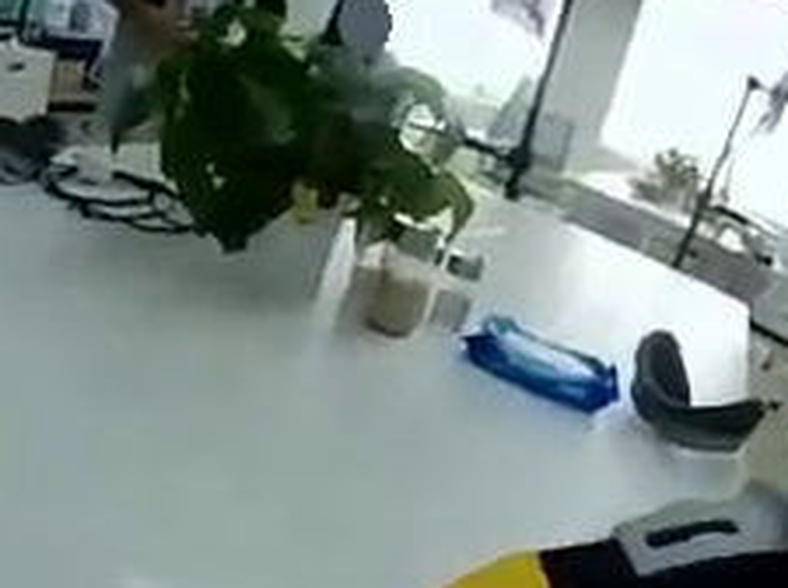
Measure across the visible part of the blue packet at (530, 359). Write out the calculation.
Physical size ≈ 17.8 cm
Edges: (470, 332), (617, 398)
Size in pixels = √((617 - 470)² + (398 - 332)²) = 161 px
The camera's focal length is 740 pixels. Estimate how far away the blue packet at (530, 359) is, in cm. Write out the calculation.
Distance from the camera = focal length × physical size / size in pixels = 740 × 17.8 / 161 = 81.8 cm
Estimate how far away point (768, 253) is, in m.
2.984
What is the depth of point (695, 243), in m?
2.956
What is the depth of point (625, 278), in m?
1.485
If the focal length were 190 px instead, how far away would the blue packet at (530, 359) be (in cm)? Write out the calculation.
Distance from the camera = focal length × physical size / size in pixels = 190 × 17.8 / 161 = 21.0 cm
